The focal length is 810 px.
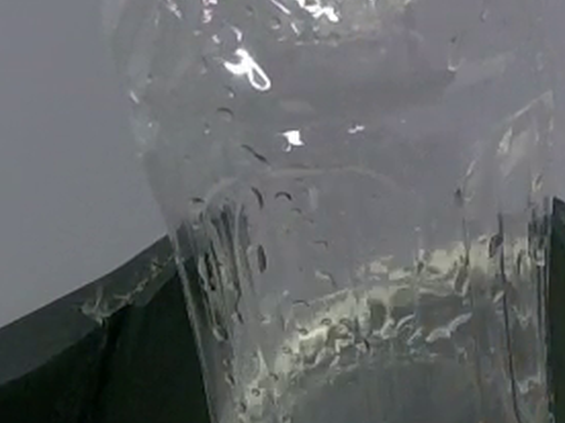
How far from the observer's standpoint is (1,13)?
0.45 meters

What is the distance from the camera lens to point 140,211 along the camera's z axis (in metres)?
0.52

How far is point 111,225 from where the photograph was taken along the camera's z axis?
1.704ft

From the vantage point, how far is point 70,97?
1.568 feet

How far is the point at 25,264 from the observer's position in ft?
1.70

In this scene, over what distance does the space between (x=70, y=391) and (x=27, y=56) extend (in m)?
0.41

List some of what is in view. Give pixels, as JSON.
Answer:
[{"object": "bottle", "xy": [363, 233]}]

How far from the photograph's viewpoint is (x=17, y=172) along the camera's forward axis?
492 mm

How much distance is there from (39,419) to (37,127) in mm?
428

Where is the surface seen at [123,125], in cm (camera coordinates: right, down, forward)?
(-9.1, -5.1, 49.1)

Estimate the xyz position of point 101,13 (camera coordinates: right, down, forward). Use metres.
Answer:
(-0.099, -0.111, 0.460)

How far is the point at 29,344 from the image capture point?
0.09 m

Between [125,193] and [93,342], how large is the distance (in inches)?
16.81

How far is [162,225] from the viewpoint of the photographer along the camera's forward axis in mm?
528
